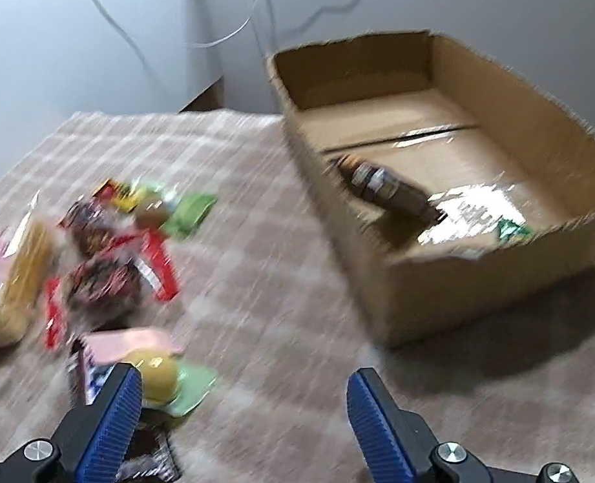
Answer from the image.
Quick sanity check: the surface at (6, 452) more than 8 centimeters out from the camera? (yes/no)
Yes

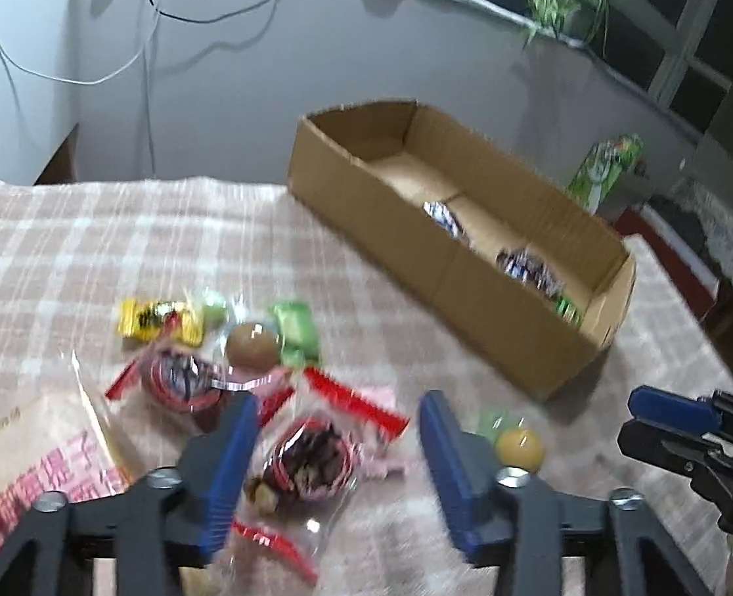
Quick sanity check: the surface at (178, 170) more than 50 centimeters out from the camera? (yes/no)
Yes

